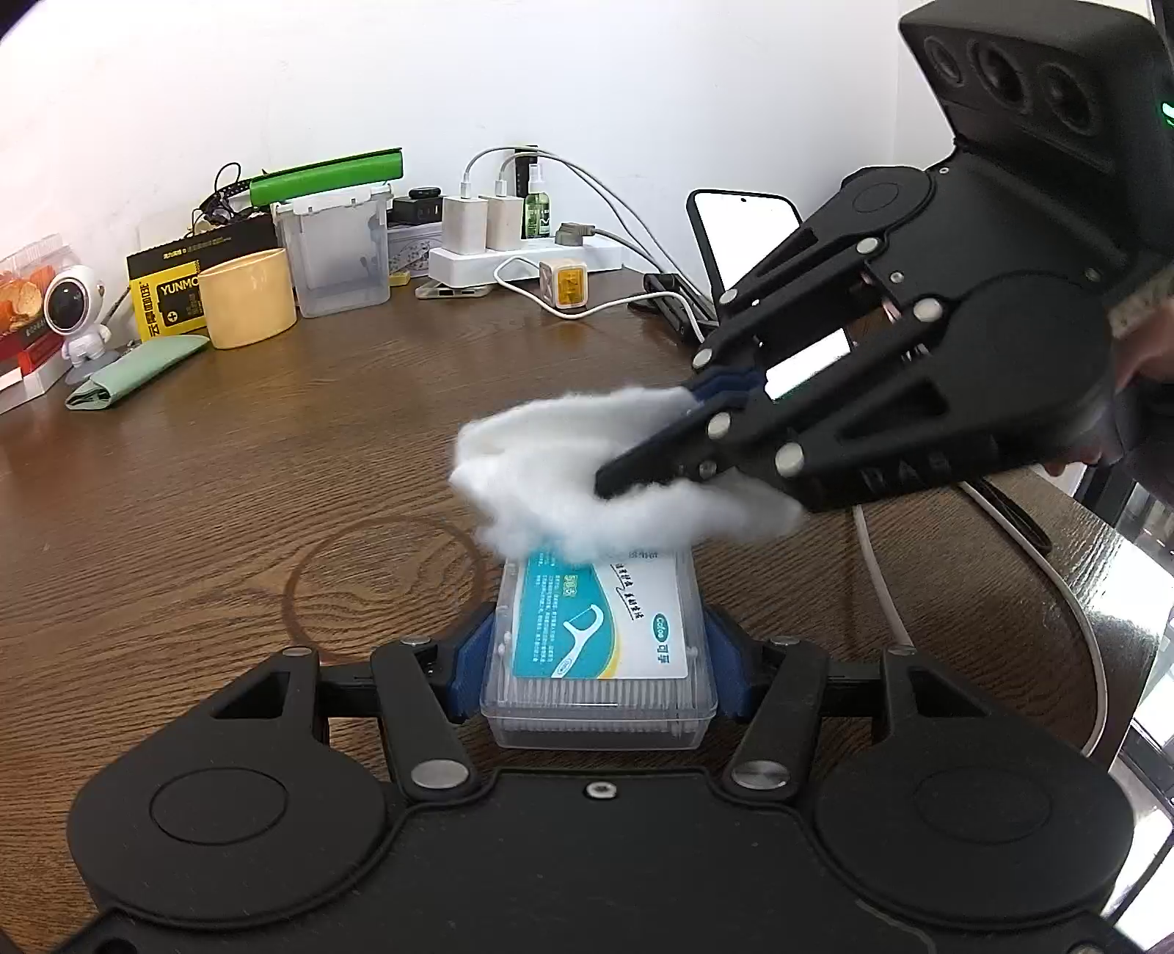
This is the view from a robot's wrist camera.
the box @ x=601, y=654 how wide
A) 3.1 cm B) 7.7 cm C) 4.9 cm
C) 4.9 cm
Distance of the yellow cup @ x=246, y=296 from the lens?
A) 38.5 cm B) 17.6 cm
A) 38.5 cm
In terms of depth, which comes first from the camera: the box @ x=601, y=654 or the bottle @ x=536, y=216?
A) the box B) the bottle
A) the box
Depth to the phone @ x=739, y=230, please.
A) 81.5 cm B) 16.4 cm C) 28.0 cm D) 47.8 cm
C) 28.0 cm
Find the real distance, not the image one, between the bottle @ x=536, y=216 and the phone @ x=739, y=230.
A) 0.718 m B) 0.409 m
B) 0.409 m
